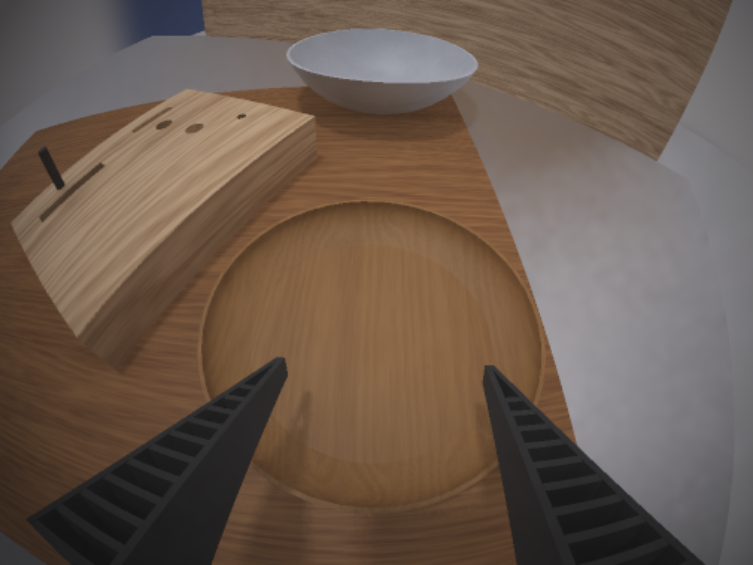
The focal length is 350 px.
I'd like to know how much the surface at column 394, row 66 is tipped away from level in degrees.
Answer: 41
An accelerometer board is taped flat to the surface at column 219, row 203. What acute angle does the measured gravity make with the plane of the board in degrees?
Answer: 0
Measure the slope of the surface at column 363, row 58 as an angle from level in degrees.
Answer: 46
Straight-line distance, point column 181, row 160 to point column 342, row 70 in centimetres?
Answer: 22.3
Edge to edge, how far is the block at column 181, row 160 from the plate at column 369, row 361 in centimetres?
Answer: 2.8
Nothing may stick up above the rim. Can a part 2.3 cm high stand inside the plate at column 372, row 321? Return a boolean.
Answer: false
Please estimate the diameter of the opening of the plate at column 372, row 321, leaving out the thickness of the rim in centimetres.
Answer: 14.9
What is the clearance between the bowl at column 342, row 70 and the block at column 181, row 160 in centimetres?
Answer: 3.7
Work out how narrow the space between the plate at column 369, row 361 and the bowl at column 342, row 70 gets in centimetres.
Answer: 9.9
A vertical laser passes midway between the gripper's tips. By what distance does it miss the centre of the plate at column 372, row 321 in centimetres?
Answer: 3.0
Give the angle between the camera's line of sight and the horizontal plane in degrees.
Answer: 55
